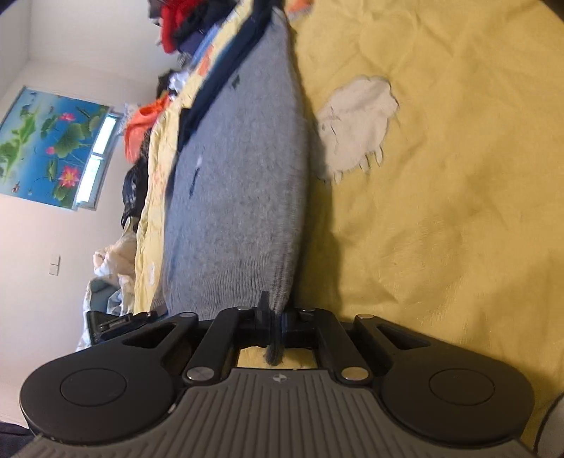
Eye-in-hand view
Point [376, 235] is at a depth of 4.4 in.
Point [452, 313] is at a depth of 3.0 in.
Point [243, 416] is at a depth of 1.7 in.
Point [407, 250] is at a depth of 3.9 in.
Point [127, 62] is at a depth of 82.2 in.
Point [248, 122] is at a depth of 10.1 in.
